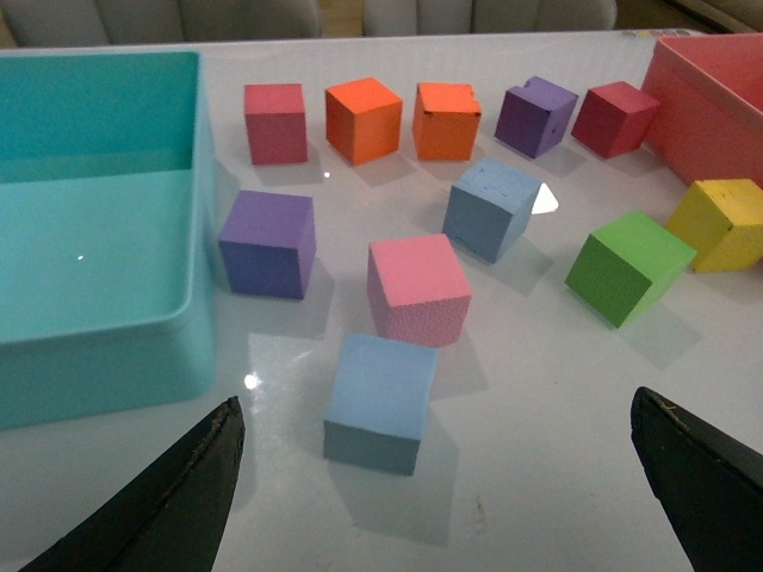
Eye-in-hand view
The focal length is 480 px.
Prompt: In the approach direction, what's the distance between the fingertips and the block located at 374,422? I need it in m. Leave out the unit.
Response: 0.112

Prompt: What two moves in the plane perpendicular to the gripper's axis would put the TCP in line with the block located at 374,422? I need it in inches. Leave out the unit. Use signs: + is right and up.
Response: (-0.5, -4.8)

